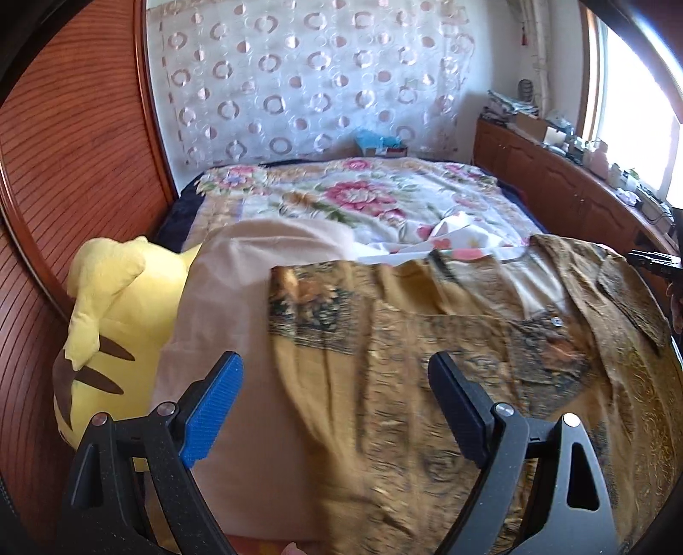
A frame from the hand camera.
Q1. depth from camera for the surface at (x=208, y=420)
Answer in inches.
A1. 3 in

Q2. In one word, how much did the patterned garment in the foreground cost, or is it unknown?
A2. Unknown

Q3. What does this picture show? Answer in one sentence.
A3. It shows a bedroom with a floral-covered bed, a gold patterned garment in front, a yellow plush toy at the left, and cabinets by a bright window, with a gripper's jaws in the foreground.

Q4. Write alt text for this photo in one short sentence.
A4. A gold patterned garment and a yellow plush toy in a bedroom, seen past a gripper's two jaws.

